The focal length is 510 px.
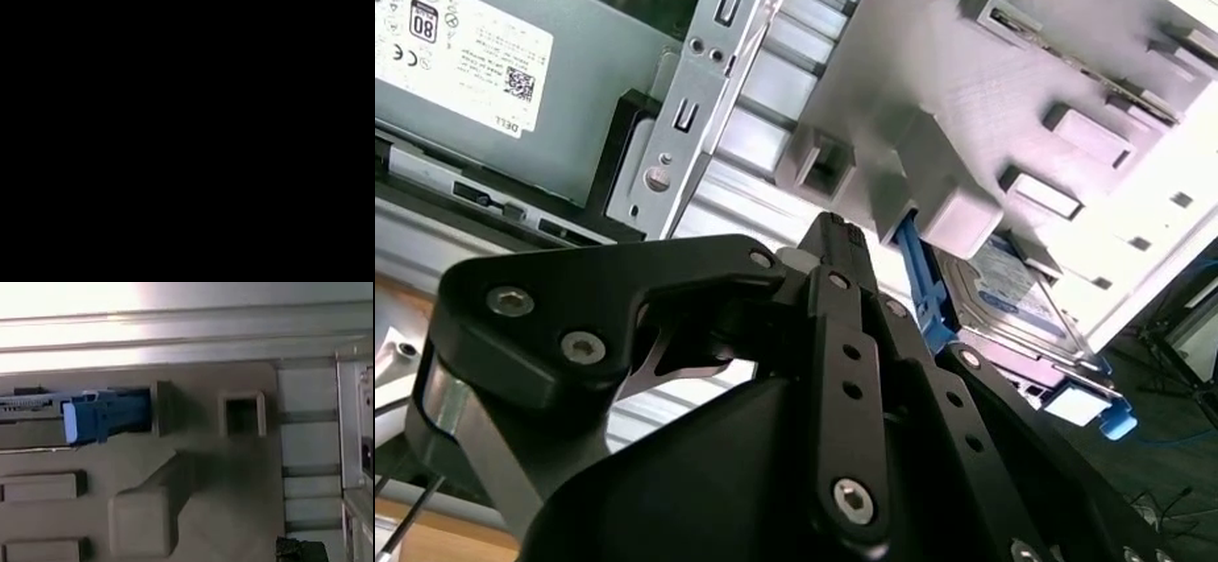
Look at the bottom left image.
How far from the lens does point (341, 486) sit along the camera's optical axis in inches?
14.22

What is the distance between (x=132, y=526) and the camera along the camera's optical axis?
23.9cm

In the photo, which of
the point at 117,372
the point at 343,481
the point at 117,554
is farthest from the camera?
the point at 117,372

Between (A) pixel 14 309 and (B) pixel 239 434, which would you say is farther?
(A) pixel 14 309

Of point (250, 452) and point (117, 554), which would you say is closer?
point (117, 554)

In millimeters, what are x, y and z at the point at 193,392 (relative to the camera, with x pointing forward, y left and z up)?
(372, -6, 22)

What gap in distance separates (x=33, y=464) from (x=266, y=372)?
0.180 metres

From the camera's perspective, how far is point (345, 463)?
0.353 meters

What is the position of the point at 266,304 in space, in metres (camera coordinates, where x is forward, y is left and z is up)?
(0.364, -0.059, 0.087)

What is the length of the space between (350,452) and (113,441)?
170 mm

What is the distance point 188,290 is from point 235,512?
16.6cm

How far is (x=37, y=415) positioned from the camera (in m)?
0.232

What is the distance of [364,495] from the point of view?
330mm

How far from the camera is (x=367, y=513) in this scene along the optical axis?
0.293 meters

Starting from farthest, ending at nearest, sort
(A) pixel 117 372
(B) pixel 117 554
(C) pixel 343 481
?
(A) pixel 117 372, (C) pixel 343 481, (B) pixel 117 554

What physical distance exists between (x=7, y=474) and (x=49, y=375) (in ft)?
0.249

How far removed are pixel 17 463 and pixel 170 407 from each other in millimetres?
118

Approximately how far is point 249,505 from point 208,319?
0.138 m

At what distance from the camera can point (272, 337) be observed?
1.198ft

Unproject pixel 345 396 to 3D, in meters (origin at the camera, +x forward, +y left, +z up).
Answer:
(0.349, -0.113, 0.018)

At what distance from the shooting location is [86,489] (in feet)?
1.267

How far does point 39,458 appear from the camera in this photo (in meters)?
0.390

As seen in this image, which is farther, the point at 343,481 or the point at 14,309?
the point at 14,309
